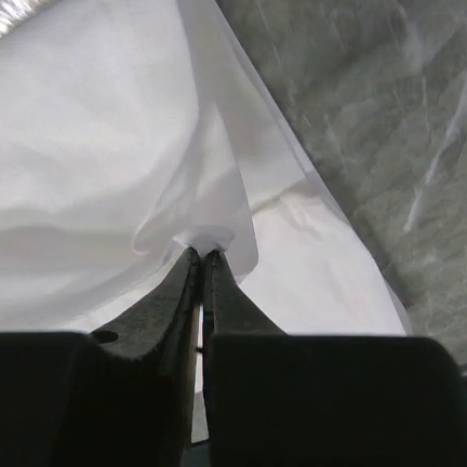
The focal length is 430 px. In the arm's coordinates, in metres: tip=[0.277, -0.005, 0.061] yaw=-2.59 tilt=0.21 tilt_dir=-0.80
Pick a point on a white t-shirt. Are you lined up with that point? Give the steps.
White t-shirt: pixel (59, 164)
Going straight down, the gripper lands at: (213, 181)
Offset right in the picture ≈ -0.067 m
Offset up in the picture ≈ 0.008 m
Picture right, in the arm's axes = (cos(yaw), sin(yaw)) = (cos(-2.59), sin(-2.59)) = (-0.852, -0.524)
Picture up, in the arm's axes = (-sin(yaw), cos(yaw)) = (0.524, -0.852)
Move = offset right × picture right + offset up × picture up = -0.067 × (-0.852, -0.524) + 0.008 × (0.524, -0.852) = (0.061, 0.028) m
Goal = tip + move = (0.277, -0.005) + (0.061, 0.028) = (0.338, 0.023) m
Length of the move = √(0.061² + 0.028²) = 0.067 m
Lined up (within 0.02 m)? 0.067 ≥ 0.02, so no
